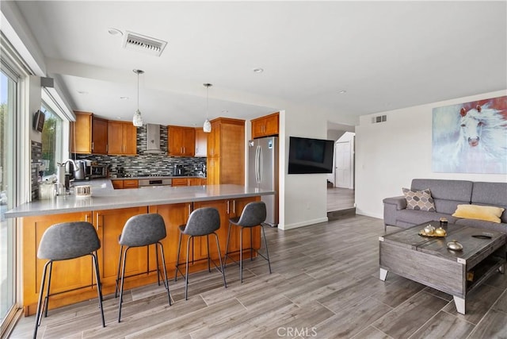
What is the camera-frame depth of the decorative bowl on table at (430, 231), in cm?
265.4
